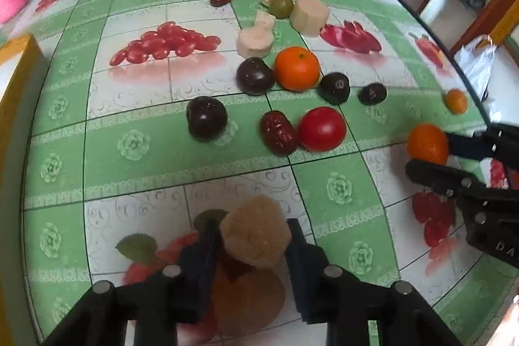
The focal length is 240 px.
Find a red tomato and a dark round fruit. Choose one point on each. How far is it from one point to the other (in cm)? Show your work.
Red tomato: at (322, 128), depth ≈ 13.7 cm
Dark round fruit: at (206, 114), depth ≈ 13.2 cm
Offset in the image plane ≈ 6.9 cm
Depth offset = 13.7 - 13.2 = 0.5 cm
Straight-line distance = √(offset in the image plane² + depth offset²) = √(6.9² + 0.5²) = 6.9 cm
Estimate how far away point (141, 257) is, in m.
0.114
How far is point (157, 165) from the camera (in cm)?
13.6
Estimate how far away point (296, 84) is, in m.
0.161
